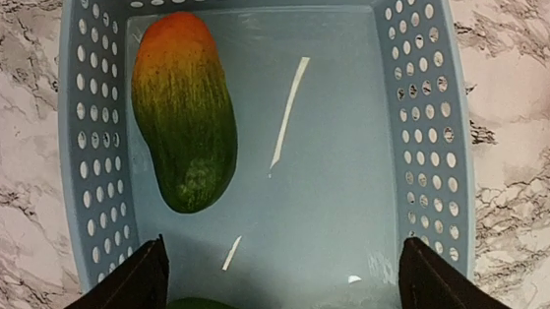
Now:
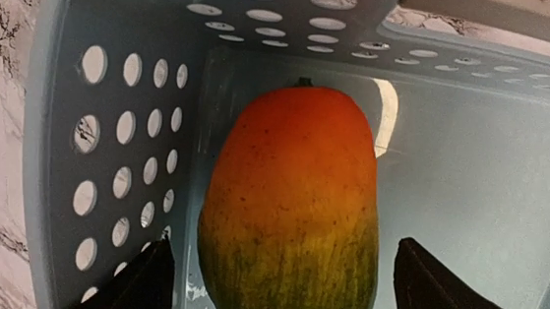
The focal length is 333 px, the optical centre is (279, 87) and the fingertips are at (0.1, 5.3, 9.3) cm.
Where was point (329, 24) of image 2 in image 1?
out of view
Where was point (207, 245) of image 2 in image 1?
[136, 88]
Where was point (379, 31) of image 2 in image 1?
out of view
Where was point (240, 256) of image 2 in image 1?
[151, 82]
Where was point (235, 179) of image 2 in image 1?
[144, 50]
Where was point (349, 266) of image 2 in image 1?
[203, 78]
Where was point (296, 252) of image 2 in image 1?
[175, 71]
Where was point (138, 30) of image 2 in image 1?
out of view
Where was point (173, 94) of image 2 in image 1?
[112, 34]
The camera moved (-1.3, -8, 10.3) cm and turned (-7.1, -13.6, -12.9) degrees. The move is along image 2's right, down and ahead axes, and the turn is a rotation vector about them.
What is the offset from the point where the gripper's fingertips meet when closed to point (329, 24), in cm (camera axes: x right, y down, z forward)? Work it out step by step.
Match in image 1: out of view, so can't triangulate
Depth by eye ≈ 7.5 cm
Right of the camera = (x - centre x) * depth / focal length = (329 - 279) * 7.5 / 333 = 1.1 cm
Down from the camera = (y - centre y) * depth / focal length = (24 - 87) * 7.5 / 333 = -1.4 cm
Offset = (right, down, depth) - fingertips = (1.1, -1.4, 7.5) - (0.1, 5.3, 9.3) = (1.0, -6.7, -1.8) cm
Between the fingers? no
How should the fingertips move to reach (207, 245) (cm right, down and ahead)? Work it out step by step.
Match in image 1: (136, 88)
Lens distortion: too large to triangulate
Depth by eye ≈ 8.7 cm
Right of the camera ≈ -2.1 cm
Down from the camera ≈ 4.6 cm
Offset = (right, down, depth) - fingertips = (-2.1, 4.6, 8.7) - (0.1, 5.3, 9.3) = (-2.2, -0.7, -0.6) cm
Between the fingers? maybe
